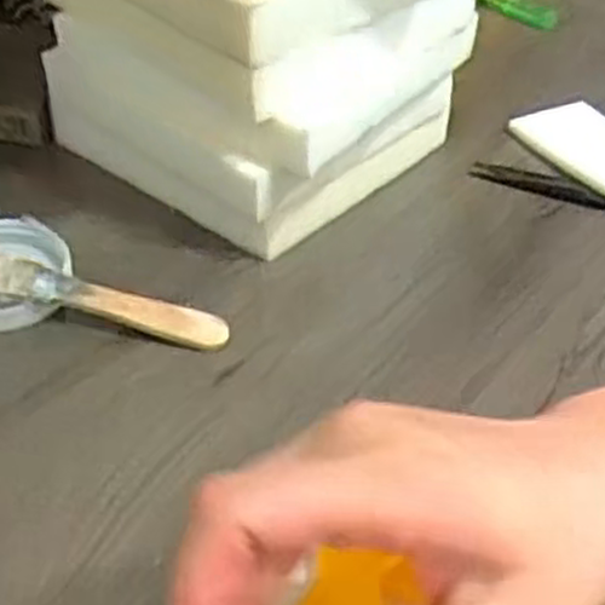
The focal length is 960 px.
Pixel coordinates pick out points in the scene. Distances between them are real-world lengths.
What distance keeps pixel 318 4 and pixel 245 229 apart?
126 mm

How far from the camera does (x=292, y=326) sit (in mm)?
489

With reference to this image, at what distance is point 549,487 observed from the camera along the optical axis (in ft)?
0.776

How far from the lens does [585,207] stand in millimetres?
576

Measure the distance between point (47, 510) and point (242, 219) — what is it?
18.8 cm

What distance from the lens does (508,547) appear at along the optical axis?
223mm

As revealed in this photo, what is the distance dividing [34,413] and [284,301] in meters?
0.135

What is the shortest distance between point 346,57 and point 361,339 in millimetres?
141

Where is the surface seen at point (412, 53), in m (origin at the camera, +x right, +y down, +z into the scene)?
(0.061, -0.136, 0.530)

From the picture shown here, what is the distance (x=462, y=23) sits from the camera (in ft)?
1.822

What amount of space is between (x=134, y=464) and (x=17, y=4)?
1.324ft

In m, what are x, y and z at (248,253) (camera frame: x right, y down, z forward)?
(-0.029, -0.027, 0.538)

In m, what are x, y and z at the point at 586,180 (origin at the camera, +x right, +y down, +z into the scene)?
(0.179, -0.077, 0.595)

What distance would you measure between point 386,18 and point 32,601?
326 mm

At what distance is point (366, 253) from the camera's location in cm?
53.8

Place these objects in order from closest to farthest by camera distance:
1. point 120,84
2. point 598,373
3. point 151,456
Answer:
1. point 151,456
2. point 598,373
3. point 120,84

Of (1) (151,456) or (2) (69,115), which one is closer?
(1) (151,456)

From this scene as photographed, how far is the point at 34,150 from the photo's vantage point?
1.942 feet

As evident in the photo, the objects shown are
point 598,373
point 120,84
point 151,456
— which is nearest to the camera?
point 151,456

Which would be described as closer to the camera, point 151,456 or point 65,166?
point 151,456

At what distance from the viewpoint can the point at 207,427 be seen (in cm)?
44.7

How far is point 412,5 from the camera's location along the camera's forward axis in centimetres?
51.1

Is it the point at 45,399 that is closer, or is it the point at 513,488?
the point at 513,488
